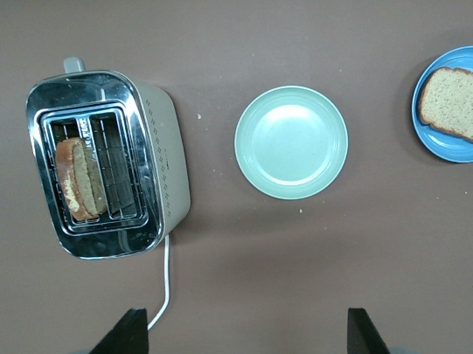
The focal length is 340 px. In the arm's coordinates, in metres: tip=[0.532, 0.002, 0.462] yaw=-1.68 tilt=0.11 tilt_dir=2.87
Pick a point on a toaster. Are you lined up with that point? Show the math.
Toaster: pixel (122, 117)
Spot straight below the gripper: (269, 172)
Error right in the picture: about -0.181 m
Error up in the picture: about 0.102 m
Picture right, in the arm's axes = (cos(yaw), sin(yaw)) = (cos(-1.68), sin(-1.68)) = (-0.109, -0.994)
Picture up, in the arm's axes = (-sin(yaw), cos(yaw)) = (0.994, -0.109)
Move = error right * picture right + error up * picture up = -0.181 * (-0.109, -0.994) + 0.102 * (0.994, -0.109) = (0.121, 0.169) m
New position = tip + move = (0.532, 0.002) + (0.121, 0.169) = (0.653, 0.171) m
Length of the move = sqrt(0.121^2 + 0.169^2) = 0.208 m
Lined up (within 0.02 m)? 0.208 >= 0.02, so no
